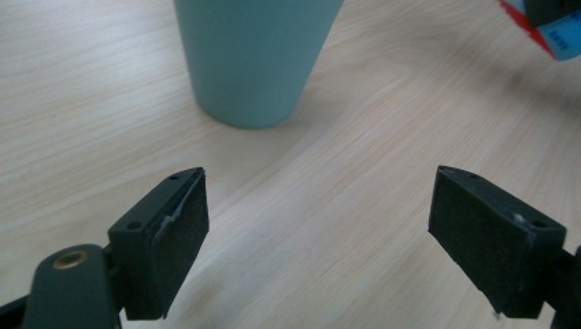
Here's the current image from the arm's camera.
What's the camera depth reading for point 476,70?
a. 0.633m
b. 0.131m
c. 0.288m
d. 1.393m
c.

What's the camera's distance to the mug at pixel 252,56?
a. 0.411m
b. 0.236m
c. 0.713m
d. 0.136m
d.

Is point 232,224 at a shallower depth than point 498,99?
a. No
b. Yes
b.

